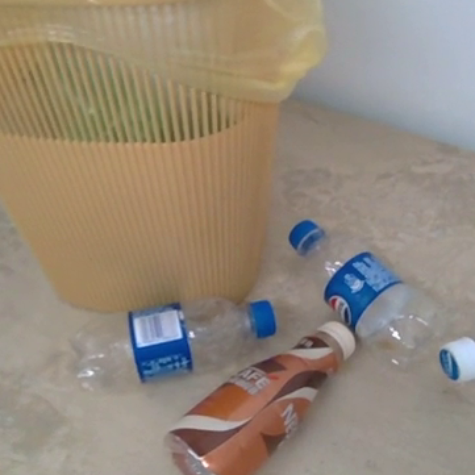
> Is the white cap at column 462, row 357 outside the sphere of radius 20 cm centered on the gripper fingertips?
Yes
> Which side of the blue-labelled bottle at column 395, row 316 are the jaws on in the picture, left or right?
Left
